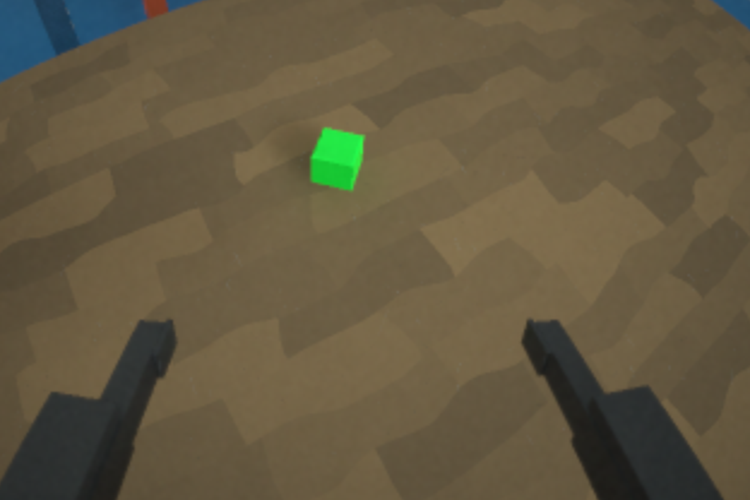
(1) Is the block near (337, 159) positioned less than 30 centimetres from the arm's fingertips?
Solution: yes
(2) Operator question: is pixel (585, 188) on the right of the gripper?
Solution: yes
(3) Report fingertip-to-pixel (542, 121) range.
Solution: about 28.1 centimetres
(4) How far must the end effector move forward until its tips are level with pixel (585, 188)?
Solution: about 17.2 centimetres
